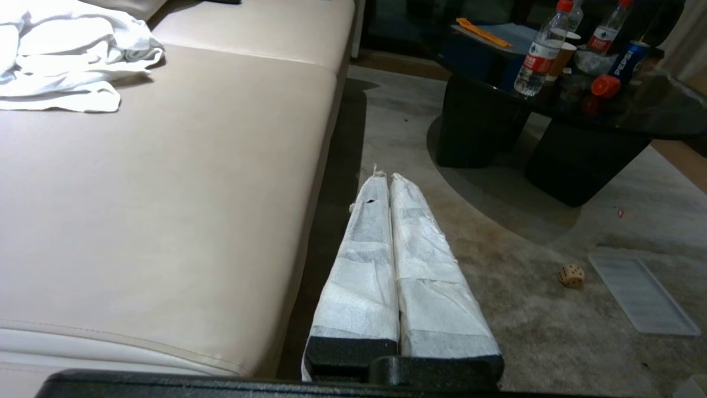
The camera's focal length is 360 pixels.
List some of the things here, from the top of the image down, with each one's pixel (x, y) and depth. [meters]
plastic water bottle: [604, 35], 1.140 m
plastic water bottle: [548, 41], 0.822 m
brown paper cup: [567, 50], 0.964 m
white cloth: [64, 54], 0.629 m
blue can: [627, 61], 1.060 m
red round object: [605, 86], 0.962 m
beige leather sofa: [168, 231], 0.402 m
clear plastic tray: [649, 308], 1.016 m

